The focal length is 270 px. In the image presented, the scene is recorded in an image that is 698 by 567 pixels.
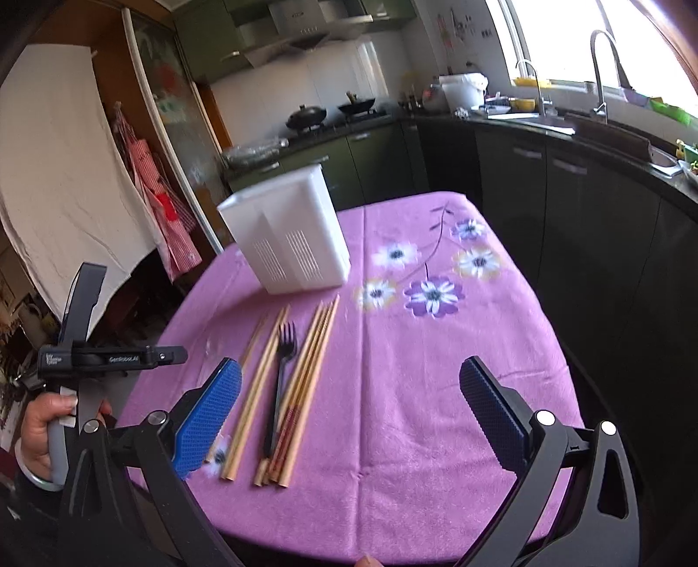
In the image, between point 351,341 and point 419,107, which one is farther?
point 419,107

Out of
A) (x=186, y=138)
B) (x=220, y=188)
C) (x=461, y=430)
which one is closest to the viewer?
(x=461, y=430)

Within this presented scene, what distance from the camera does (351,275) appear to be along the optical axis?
39.1 centimetres

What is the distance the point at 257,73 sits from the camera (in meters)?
1.63

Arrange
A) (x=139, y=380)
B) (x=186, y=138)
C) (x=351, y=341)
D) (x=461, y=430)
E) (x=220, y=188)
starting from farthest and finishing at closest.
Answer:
1. (x=220, y=188)
2. (x=186, y=138)
3. (x=139, y=380)
4. (x=351, y=341)
5. (x=461, y=430)

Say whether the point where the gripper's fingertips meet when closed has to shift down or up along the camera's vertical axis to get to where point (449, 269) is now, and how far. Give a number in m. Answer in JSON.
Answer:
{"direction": "up", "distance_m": 0.060}

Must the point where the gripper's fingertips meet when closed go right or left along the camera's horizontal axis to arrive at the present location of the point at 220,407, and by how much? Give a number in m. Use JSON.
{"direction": "left", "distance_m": 0.052}

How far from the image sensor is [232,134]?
1891 mm

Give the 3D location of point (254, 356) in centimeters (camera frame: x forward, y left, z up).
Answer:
(31.9, 11.7, -8.7)

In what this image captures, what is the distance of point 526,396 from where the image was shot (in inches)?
7.09

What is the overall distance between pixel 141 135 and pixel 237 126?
44.36 inches

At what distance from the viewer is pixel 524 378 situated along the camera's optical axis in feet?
0.63

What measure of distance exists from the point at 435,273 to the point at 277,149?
1786mm

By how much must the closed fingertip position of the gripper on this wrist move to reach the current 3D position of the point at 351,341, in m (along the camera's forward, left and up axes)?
(0.165, -0.004, -0.023)

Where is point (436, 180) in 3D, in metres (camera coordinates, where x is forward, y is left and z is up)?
(1.496, -0.546, 0.657)

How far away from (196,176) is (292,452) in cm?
156.2

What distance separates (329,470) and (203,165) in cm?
175.8

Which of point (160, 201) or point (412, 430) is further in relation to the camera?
point (160, 201)

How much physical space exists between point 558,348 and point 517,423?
20.8cm

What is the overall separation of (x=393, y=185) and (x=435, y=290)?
1.76 metres

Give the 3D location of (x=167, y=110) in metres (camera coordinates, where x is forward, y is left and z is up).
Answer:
(1.005, 1.008, 0.999)

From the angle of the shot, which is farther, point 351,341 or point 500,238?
point 500,238

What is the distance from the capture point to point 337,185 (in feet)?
6.00

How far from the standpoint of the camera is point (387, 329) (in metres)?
0.29

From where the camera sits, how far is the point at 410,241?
415 mm

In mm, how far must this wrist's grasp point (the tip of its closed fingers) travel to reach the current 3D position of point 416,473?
125

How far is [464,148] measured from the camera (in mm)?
1021
